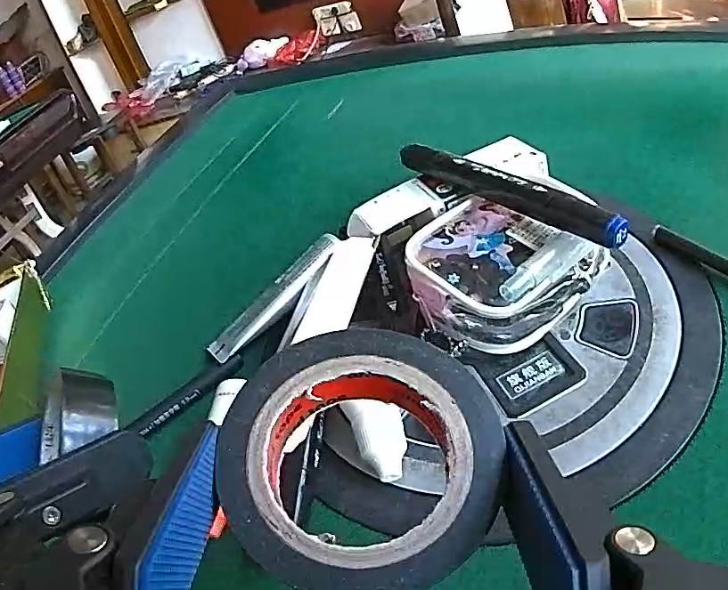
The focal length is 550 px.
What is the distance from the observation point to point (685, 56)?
0.42m

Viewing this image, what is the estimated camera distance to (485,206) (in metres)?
0.27

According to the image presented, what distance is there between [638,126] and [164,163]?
477 millimetres

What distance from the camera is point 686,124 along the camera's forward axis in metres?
0.34

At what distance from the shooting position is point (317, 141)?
48.3 cm

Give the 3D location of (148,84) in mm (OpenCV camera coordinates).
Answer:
(-1064, -1046, 2433)

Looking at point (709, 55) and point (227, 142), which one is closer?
point (709, 55)

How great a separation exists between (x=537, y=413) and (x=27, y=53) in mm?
3601

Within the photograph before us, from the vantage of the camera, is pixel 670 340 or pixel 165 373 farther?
pixel 165 373

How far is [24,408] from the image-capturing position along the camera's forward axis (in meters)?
0.29

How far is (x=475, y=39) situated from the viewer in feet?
1.88

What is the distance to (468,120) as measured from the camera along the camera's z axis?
0.43 m

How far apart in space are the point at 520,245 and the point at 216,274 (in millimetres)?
210

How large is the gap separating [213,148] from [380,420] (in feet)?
1.42

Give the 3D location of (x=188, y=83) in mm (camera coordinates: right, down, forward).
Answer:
(-836, -1014, 2399)

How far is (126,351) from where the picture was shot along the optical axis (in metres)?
0.33

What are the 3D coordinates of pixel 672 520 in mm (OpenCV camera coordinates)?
(109, 79, 160)

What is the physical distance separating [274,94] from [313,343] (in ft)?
1.90

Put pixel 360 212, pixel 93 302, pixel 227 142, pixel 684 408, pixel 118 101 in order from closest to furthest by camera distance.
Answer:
pixel 684 408 → pixel 360 212 → pixel 93 302 → pixel 227 142 → pixel 118 101

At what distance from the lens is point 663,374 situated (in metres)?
0.20

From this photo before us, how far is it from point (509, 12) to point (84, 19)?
2441 millimetres

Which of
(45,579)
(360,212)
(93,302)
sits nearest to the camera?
(45,579)

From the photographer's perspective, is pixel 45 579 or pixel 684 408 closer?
pixel 45 579
